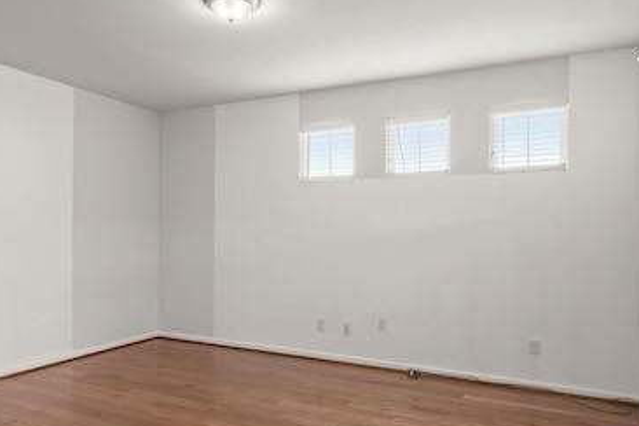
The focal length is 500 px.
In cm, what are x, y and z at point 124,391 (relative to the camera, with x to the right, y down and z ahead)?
(-156, 143, 379)

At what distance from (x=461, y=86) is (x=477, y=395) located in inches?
104

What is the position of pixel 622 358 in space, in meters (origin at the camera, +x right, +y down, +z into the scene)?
(2.29, 1.13, 4.05)

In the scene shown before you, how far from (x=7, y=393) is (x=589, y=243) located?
4.74 m

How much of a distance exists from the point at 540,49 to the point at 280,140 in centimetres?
251

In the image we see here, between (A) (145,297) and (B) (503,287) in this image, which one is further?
(A) (145,297)

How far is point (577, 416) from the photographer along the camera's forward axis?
365 cm

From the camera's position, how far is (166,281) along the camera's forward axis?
5.93m

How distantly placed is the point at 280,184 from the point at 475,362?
256 cm

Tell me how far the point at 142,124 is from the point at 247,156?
4.52 ft

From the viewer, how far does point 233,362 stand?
4.83 m

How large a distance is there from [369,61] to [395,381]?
274cm

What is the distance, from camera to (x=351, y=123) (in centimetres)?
508

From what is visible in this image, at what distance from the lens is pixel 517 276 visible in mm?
4389

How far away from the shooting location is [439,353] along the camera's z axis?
15.1 ft

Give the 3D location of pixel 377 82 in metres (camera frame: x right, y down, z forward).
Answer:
(0.53, -1.24, 4.98)

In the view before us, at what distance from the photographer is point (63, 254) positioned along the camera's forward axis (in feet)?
15.5

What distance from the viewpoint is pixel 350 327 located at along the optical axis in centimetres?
495

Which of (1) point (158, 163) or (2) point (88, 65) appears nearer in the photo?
(2) point (88, 65)

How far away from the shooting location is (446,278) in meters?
4.60
